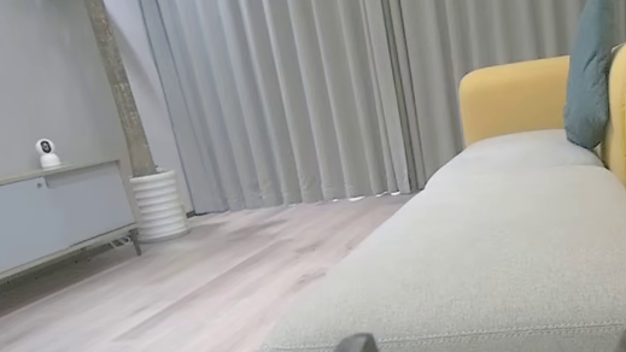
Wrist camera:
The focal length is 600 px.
1. Which is farther from the spot the photo was taken from, the spot at x=357, y=40 or the spot at x=415, y=246?
spot at x=357, y=40
2. Which is farther from the spot the photo was taken from, the spot at x=87, y=12 or the spot at x=531, y=140?
spot at x=87, y=12
3. Which is farther from the spot the photo was taken from, the spot at x=490, y=198 or the spot at x=512, y=5?
spot at x=512, y=5
4. What distance separates the spot at x=531, y=125 from the camera in metres? Just the number.
2.76
